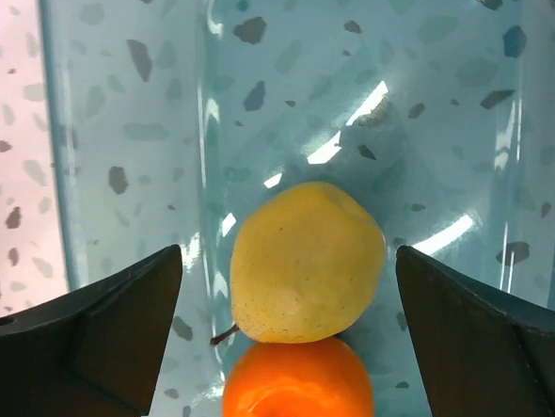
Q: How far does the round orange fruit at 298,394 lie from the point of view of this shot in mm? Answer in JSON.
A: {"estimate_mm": 186}
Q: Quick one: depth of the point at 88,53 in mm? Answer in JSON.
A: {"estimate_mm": 240}
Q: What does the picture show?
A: A yellow, pear-like fruit and a round orange fruit sit in a clear container between two dark gripper fingers.
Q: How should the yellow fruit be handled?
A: Grip it gently around its sides so it doesn't bruise, and lift it without knocking the fruit beside it.
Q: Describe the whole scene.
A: A clear, bluish container rests on a pale surface speckled with grey and brown chips. Inside it, a yellow fruit with a stem touches an orange fruit at the bottom edge of the view. Two dark gripper fingers reach in from the lower left and right, and bright reflections shine on the container.
